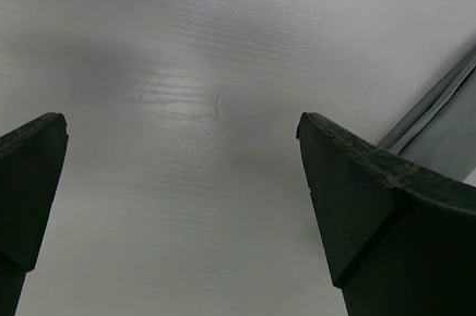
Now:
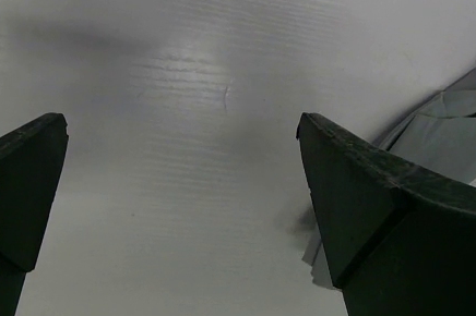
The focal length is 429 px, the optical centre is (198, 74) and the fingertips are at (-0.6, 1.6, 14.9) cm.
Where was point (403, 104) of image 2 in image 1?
[382, 113]
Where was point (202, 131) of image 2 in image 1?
[197, 134]
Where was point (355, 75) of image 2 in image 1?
[336, 84]
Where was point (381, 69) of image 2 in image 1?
[360, 79]
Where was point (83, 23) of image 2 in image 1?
[84, 35]
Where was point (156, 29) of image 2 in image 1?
[153, 40]
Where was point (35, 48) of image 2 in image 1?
[37, 60]
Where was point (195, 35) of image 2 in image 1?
[190, 44]
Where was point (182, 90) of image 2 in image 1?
[178, 96]
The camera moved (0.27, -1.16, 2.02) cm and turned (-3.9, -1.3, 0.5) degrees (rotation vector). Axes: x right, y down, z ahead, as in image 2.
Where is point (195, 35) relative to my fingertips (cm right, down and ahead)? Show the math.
Same point in image 1: (190, 44)
Lens distortion: small
With the camera's turn undone = (190, 44) rotated by (3.9, 1.3, -0.5) degrees = (199, 15)
Shift in y = 15 - 35 = -20 px
Pixels from centre = 15 - 74 = -59 px
Depth = (focal length × move down - pixels from centre × move ahead) / shift = (429 × (-1.16) - (-59) × 2.02) / (-20) = (-497.64 - (-119.18)) / (-20) = -378.46 / (-20) = 18.9 cm
Right of the camera = (x - centre x) × depth / focal length = (195 - 198) × 18.9 / 429 = -0.1 cm
Down from the camera = (y - centre y) × depth / focal length = (35 - 74) × 18.9 / 429 = -1.7 cm
From the fingertips = (right, down, depth) - fingertips = (-0.1, -1.7, 18.9) - (-0.6, 1.6, 14.9) = (0.5, -3.3, 4.0) cm
Would closing now pinch that exact spot? no
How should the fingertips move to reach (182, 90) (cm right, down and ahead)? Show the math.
Same point in image 1: (178, 96)
Lens distortion: small
With the camera's turn undone = (178, 96) rotated by (3.9, 1.3, -0.5) degrees = (188, 67)
Shift in y = 67 - 90 = -23 px
Pixels from centre = 67 - 74 = -7 px
Depth = (focal length × move down - pixels from centre × move ahead) / shift = (429 × (-1.16) - (-7) × 2.02) / (-23) = (-497.64 - (-14.14)) / (-23) = -483.5 / (-23) = 21.0 cm
Right of the camera = (x - centre x) × depth / focal length = (182 - 198) × 21.0 / 429 = -0.8 cm
Down from the camera = (y - centre y) × depth / focal length = (90 - 74) × 21.0 / 429 = 0.8 cm
From the fingertips = (right, down, depth) - fingertips = (-0.8, 0.8, 21.0) - (-0.6, 1.6, 14.9) = (-0.2, -0.8, 6.1) cm
Would closing now pinch that exact spot? no
